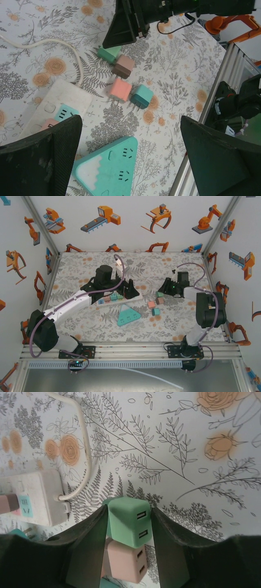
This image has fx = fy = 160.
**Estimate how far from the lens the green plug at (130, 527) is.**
5.3 inches.

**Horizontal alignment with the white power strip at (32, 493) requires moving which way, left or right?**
Left.

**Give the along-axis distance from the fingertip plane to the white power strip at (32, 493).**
2.3 inches.

